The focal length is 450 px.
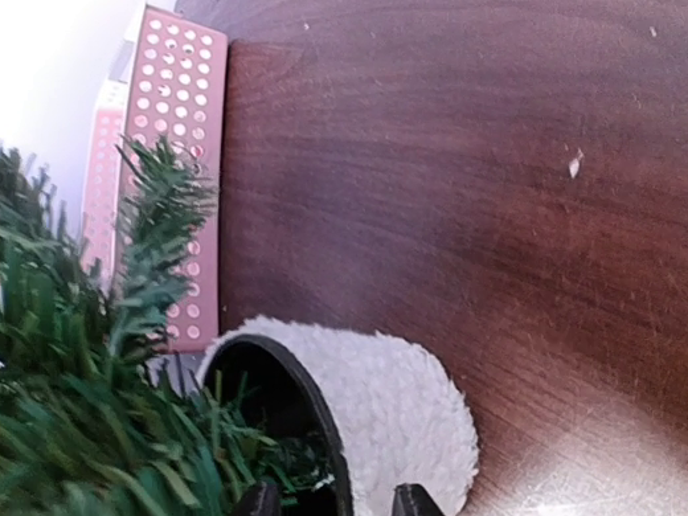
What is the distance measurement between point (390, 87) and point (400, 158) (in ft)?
0.12

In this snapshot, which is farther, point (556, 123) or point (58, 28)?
point (58, 28)

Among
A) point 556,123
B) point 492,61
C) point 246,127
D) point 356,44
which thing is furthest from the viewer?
point 246,127

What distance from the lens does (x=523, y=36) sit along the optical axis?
5.67 inches

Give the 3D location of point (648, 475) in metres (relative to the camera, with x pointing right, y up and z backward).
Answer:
(0.090, -0.063, -0.100)

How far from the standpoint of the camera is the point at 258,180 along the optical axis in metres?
0.29

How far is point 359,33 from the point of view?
218mm

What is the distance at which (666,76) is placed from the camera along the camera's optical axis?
0.341 ft

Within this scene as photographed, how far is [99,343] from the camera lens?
10.0cm

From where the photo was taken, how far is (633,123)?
11.3 centimetres

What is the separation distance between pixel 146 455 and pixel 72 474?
0.02m

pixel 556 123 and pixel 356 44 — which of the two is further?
pixel 356 44

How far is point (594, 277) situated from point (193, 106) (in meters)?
0.30

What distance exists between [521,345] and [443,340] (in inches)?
1.32

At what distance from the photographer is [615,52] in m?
0.12

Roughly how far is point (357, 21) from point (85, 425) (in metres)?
0.22

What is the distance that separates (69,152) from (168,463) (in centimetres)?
63.1

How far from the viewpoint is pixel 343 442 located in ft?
0.36

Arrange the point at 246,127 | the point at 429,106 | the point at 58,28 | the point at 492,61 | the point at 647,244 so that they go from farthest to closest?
the point at 58,28 → the point at 246,127 → the point at 429,106 → the point at 492,61 → the point at 647,244

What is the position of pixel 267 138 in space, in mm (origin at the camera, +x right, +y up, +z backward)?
(-49, 78, -282)

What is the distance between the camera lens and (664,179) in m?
0.11

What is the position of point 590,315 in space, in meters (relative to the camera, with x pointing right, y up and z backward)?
(0.075, -0.017, -0.122)

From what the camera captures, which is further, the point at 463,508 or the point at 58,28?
the point at 58,28
